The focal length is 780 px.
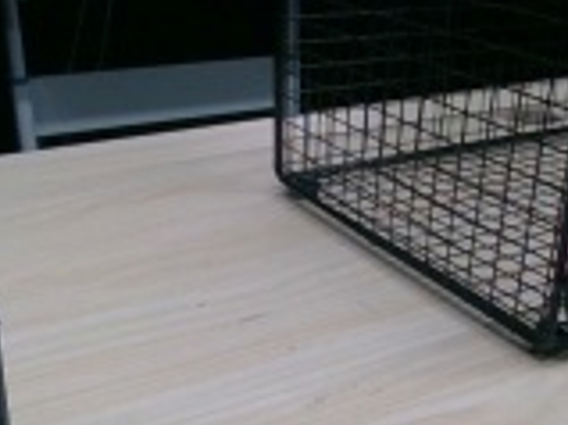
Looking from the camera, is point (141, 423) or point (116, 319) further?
point (116, 319)

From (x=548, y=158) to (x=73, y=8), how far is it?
6.477 ft

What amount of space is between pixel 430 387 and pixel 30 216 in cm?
23.2

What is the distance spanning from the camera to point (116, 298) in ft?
1.032

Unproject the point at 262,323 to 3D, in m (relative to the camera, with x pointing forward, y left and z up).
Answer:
(0.296, 0.008, -0.043)

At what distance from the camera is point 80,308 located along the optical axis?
1.004 ft

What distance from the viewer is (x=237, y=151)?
49.8 cm

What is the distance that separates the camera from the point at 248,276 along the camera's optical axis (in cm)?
33.4

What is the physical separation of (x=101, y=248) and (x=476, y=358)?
0.589ft

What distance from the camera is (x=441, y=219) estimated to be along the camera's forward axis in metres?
0.388

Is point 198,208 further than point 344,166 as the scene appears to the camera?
No

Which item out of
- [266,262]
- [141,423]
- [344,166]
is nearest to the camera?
[141,423]

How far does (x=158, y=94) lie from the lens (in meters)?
1.979

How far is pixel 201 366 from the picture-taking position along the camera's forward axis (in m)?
0.268

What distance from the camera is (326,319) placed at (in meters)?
0.298

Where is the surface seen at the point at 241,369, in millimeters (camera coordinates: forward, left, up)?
(266, 15, -55)

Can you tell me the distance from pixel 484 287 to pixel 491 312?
0.031 meters

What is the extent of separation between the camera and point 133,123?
6.063ft

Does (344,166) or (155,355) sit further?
(344,166)

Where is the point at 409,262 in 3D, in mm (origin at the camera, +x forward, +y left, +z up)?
(334, -55, -22)

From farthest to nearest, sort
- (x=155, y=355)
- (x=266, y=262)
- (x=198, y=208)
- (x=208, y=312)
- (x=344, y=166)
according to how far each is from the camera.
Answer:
(x=344, y=166) → (x=198, y=208) → (x=266, y=262) → (x=208, y=312) → (x=155, y=355)

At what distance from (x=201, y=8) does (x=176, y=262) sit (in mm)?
2138
